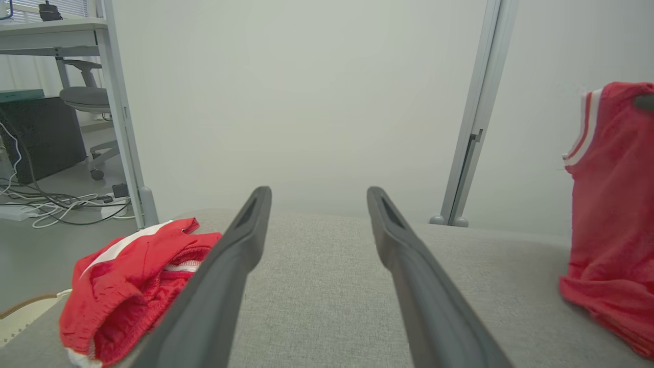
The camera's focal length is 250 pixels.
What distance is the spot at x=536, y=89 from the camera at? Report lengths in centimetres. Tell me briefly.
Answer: Looks like 60.2 cm.
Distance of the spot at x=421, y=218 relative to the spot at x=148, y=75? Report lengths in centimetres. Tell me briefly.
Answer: Looks like 90.0 cm.
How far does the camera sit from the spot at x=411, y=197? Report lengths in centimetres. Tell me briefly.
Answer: Close to 74.0 cm.
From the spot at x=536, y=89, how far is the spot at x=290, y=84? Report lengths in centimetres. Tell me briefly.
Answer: Best guess: 61.9 cm.
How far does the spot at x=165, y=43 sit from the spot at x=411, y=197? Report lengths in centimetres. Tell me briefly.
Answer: Roughly 81.0 cm.
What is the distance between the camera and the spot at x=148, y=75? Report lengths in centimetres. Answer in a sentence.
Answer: The depth is 70.2 cm.
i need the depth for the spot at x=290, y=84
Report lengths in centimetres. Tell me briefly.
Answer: Somewhere near 66.7 cm.
